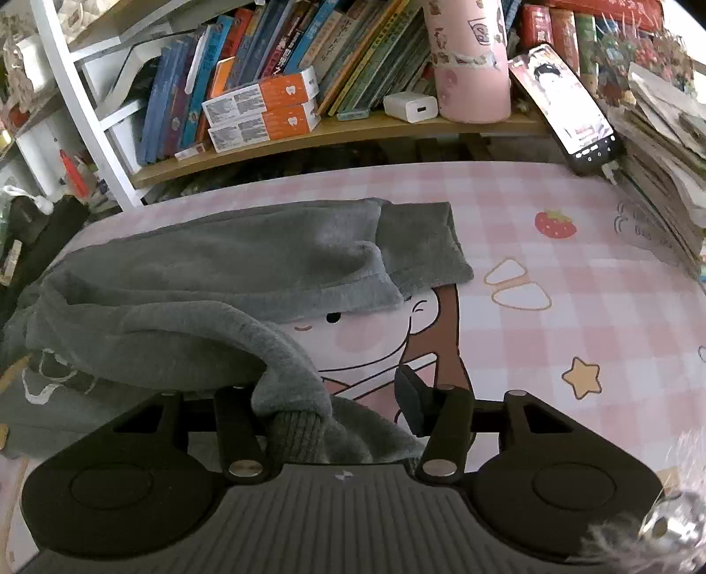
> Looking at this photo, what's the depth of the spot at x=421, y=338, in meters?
0.183 m
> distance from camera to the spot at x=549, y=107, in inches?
10.3 in
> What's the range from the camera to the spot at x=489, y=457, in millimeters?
128 mm
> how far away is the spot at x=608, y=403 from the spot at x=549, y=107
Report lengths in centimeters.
30.6 cm
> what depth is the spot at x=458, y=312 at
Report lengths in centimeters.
18.9 cm
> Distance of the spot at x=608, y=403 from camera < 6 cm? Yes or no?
No
